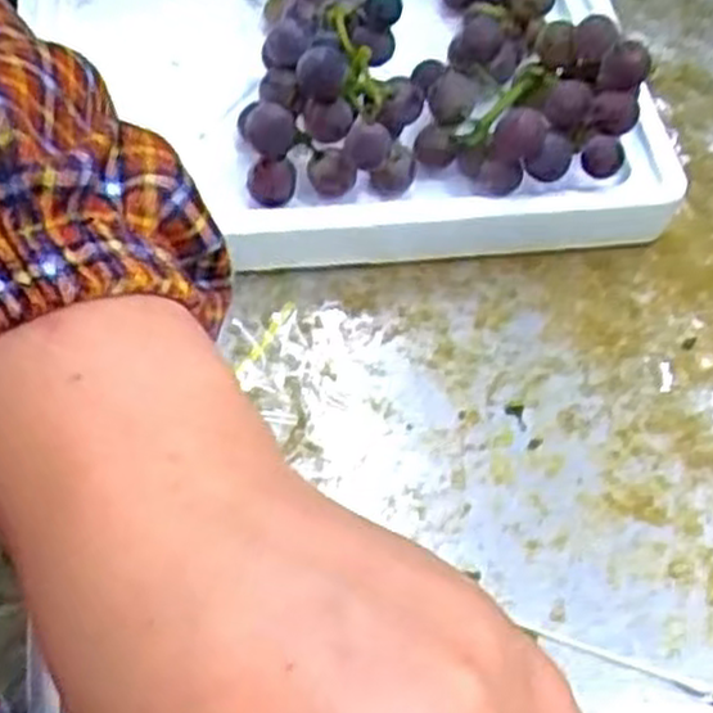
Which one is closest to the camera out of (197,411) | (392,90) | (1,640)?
(197,411)

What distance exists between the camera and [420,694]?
15.4 centimetres

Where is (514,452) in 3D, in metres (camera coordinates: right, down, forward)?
(0.082, 0.050, 0.519)

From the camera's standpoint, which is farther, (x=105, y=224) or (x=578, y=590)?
(x=578, y=590)

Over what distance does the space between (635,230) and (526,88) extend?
10.1cm

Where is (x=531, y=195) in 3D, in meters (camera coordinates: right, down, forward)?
(0.097, -0.089, 0.561)

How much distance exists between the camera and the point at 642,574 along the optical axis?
0.49 metres

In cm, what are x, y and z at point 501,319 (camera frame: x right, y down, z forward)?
(8.1, -2.1, 55.9)

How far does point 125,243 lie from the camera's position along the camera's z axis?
210mm

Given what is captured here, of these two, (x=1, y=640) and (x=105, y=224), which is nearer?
(x=105, y=224)

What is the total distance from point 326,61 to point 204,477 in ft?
1.27

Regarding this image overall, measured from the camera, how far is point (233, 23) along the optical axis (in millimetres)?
704

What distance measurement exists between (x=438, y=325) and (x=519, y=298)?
50mm

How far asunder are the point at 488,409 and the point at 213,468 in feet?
1.20

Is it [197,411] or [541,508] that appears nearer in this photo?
[197,411]

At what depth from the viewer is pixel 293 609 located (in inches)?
6.41

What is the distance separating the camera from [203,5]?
2.301 feet

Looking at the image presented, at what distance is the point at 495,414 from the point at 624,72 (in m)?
0.20

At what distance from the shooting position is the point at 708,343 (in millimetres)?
556

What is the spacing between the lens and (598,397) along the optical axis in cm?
53.8

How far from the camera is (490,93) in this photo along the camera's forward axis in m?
0.60

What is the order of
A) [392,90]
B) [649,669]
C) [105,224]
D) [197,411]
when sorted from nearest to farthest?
[197,411], [105,224], [649,669], [392,90]

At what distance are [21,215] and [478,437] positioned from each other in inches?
13.94
